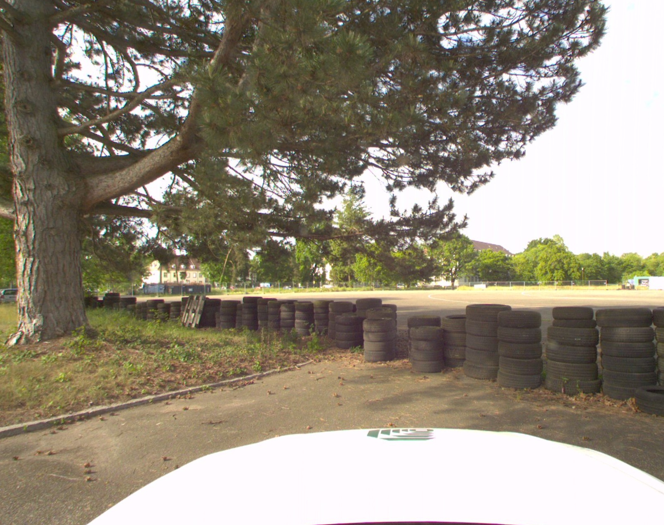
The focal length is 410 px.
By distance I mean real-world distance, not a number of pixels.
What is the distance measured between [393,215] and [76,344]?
7.48 m

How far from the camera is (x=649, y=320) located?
14.9ft

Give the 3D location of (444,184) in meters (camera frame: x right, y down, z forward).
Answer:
(2.33, -1.55, 7.97)

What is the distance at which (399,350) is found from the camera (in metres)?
8.73

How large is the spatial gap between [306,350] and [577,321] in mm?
5377

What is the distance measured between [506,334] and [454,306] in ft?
62.0

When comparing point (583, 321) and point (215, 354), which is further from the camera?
point (215, 354)

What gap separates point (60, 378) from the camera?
612cm

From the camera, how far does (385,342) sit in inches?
311

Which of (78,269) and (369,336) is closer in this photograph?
(369,336)

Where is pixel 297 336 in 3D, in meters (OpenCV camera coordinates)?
(-0.76, 1.80, 10.26)

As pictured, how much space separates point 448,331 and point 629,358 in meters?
2.93

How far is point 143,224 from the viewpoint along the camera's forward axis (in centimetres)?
1464

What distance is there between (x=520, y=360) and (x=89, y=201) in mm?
8394

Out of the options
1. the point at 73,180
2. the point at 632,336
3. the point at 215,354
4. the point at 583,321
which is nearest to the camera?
the point at 632,336

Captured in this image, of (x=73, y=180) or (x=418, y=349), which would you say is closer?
(x=418, y=349)

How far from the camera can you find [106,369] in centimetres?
664

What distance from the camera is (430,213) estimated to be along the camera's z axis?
38.7 ft

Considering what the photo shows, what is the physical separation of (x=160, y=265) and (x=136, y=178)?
8.98 metres

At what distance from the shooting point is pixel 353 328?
9.44 metres

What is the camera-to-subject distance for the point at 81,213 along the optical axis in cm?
877

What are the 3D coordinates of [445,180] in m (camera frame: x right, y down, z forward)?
(2.61, -1.82, 8.93)

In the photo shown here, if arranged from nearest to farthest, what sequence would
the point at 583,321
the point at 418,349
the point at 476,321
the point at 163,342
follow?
the point at 583,321 → the point at 476,321 → the point at 418,349 → the point at 163,342
